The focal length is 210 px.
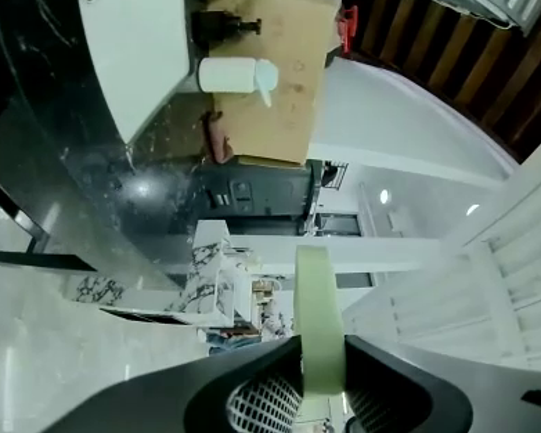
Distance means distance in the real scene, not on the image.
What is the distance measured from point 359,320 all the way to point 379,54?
4.75 metres

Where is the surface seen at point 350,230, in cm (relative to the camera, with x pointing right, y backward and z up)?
(243.5, -605.0, -40.4)

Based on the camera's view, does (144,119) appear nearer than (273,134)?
Yes

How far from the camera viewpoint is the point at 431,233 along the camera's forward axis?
3395mm

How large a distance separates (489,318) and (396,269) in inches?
42.47

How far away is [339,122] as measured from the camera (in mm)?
1120

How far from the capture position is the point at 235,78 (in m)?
0.49

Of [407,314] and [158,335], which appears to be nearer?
[158,335]

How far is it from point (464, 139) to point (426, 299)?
2015 millimetres

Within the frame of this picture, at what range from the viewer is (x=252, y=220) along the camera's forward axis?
1891 millimetres

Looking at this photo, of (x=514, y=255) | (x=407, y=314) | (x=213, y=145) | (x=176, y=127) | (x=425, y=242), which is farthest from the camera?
(x=407, y=314)

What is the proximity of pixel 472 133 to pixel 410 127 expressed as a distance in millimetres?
956

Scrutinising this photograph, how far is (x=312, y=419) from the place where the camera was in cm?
388.7

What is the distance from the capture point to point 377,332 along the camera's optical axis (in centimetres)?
323.3

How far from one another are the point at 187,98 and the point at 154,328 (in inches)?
82.43

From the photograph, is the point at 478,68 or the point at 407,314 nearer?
the point at 478,68

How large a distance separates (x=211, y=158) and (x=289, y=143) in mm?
275

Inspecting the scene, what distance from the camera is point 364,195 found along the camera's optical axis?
577.5 cm

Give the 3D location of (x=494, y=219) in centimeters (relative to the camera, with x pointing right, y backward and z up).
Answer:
(171.0, -104.7, 2.3)

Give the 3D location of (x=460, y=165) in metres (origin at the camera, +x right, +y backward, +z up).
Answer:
(1.192, -0.993, 0.371)

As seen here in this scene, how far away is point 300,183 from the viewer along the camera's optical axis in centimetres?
134.4

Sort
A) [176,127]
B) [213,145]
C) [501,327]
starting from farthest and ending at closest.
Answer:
1. [501,327]
2. [213,145]
3. [176,127]

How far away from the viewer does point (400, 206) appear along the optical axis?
443.2 centimetres
